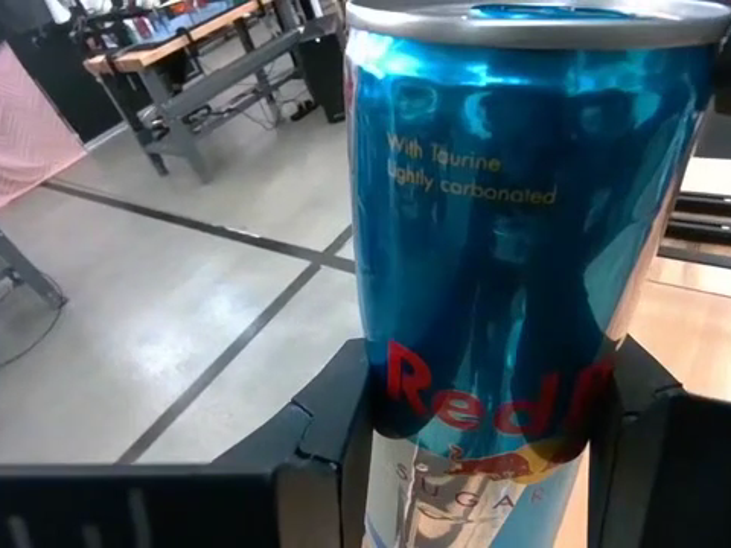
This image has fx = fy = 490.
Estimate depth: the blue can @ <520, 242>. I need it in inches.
around 2.5 in
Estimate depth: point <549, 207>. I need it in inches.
around 2.4 in
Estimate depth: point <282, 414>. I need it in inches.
around 2.8 in
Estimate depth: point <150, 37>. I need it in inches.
around 125.2 in
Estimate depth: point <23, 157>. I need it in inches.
around 167.9 in
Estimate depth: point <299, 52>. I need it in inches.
around 130.5 in
